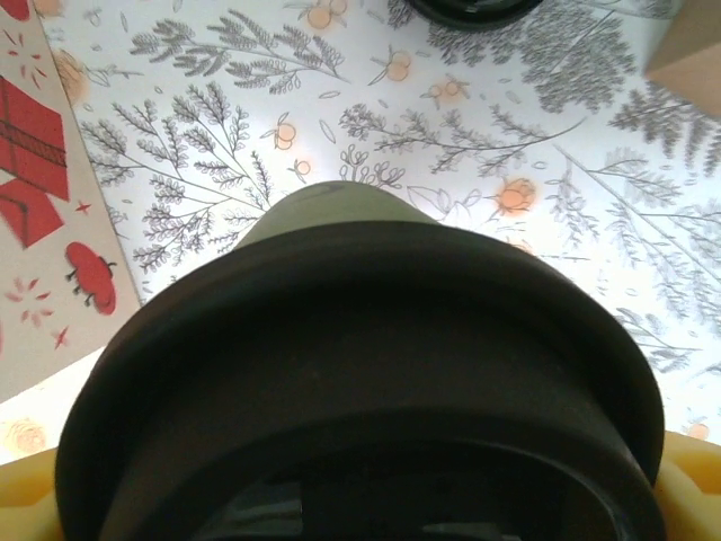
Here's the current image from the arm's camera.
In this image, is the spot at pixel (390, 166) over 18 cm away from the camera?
yes
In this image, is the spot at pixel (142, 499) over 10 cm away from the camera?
no
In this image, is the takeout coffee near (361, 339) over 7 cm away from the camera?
no
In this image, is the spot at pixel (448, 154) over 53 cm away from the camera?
no
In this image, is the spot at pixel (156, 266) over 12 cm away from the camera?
yes
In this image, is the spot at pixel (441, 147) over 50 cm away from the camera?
no
